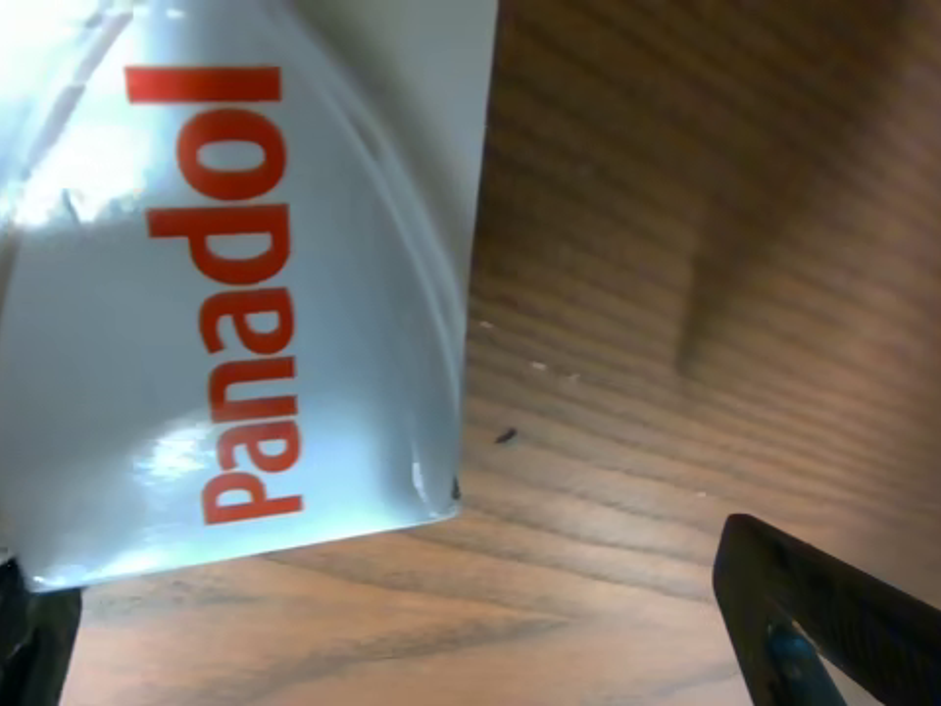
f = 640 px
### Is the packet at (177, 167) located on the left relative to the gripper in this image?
yes

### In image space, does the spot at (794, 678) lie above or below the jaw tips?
below

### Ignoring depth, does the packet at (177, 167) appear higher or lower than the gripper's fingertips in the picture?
higher

